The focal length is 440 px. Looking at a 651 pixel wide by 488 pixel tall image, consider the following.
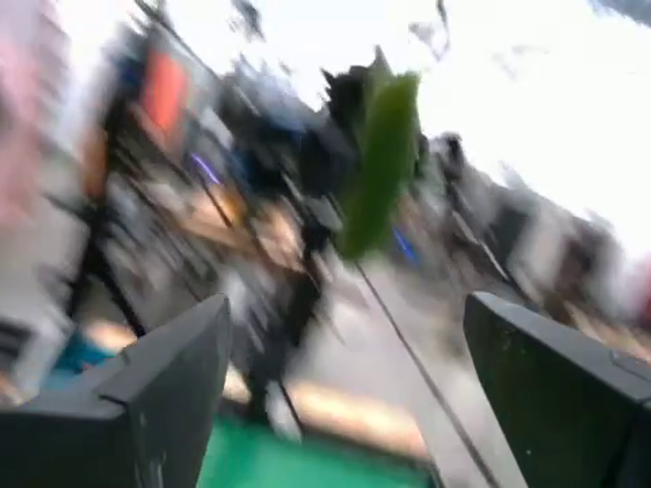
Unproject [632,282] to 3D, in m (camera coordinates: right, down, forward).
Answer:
(2.195, 0.277, 3.255)

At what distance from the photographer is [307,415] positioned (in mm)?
946

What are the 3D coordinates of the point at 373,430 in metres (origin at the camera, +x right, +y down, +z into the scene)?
(0.106, 0.414, 0.986)

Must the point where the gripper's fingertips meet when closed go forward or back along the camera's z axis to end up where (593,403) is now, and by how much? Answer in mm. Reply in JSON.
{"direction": "back", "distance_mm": 42}

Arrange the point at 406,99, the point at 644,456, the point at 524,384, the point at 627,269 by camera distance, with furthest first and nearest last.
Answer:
the point at 627,269
the point at 406,99
the point at 524,384
the point at 644,456

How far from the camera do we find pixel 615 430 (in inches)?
2.54

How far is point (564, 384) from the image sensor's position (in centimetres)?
7.4

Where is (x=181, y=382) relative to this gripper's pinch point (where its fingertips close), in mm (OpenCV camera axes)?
(-31, 7, -31)

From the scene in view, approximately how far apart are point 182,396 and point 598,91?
382.4cm

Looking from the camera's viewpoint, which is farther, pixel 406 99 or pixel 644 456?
pixel 406 99

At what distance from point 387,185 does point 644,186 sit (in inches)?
143.68

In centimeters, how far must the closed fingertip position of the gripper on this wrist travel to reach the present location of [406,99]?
20.0

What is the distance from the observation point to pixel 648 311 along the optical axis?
317.2cm

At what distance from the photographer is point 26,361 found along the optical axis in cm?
70.7

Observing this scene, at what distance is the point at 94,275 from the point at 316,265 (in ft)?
1.311

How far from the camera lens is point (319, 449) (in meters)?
0.861

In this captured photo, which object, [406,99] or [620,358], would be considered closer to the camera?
[620,358]

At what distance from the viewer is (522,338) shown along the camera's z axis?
0.086 metres

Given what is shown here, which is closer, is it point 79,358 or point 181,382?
point 181,382

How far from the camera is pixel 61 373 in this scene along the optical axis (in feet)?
2.258

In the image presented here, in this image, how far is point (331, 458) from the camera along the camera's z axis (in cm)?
84.6

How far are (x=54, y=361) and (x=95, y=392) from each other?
793mm

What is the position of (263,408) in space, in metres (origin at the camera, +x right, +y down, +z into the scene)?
(-0.117, 0.311, 0.831)

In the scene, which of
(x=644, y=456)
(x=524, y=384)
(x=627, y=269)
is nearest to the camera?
(x=644, y=456)

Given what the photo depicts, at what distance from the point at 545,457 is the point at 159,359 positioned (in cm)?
6.9

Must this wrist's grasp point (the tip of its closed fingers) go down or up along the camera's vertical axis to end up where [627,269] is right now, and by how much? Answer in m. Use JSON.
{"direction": "down", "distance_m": 0.163}

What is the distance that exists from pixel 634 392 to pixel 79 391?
7.8cm
